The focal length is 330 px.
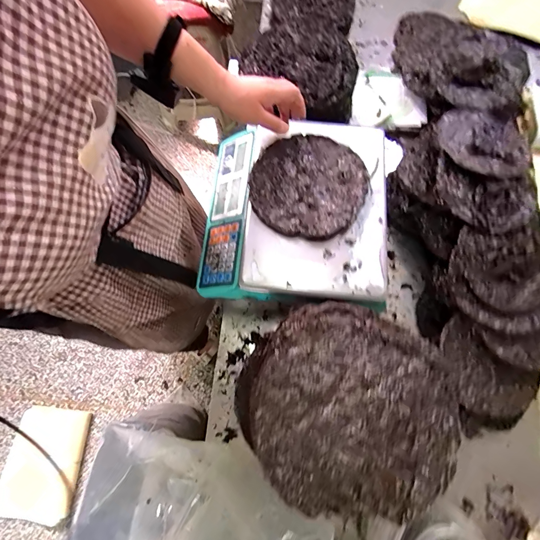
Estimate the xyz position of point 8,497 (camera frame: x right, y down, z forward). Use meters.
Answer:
(-0.892, 0.776, 1.124)

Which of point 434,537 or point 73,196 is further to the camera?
point 434,537

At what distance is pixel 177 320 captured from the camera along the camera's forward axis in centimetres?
68.0

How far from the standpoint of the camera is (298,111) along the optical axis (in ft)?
1.804

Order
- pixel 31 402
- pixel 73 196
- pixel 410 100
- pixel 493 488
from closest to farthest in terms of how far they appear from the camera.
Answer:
pixel 73 196 < pixel 493 488 < pixel 410 100 < pixel 31 402

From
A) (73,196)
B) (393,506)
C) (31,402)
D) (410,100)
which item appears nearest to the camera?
(73,196)

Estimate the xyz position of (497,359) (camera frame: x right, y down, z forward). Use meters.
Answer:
(0.417, 0.165, 0.605)

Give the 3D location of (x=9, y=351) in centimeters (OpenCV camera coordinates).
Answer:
(-99.3, 31.2, 125.6)

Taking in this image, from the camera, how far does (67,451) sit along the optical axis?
3.805 feet

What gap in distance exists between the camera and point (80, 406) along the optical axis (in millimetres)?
1212

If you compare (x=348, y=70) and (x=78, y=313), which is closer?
(x=78, y=313)

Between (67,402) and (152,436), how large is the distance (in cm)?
80.6

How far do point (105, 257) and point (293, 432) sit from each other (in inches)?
11.34

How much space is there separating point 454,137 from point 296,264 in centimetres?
43.2

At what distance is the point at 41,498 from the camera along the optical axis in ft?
3.695

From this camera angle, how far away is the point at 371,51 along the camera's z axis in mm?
897

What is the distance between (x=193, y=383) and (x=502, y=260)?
1053 millimetres

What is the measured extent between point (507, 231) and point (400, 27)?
0.671 m

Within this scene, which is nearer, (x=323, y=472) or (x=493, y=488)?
(x=323, y=472)

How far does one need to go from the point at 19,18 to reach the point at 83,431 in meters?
1.342

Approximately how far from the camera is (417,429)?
1.043 ft

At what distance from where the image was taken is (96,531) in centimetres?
59.8

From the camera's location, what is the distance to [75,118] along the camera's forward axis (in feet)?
0.793
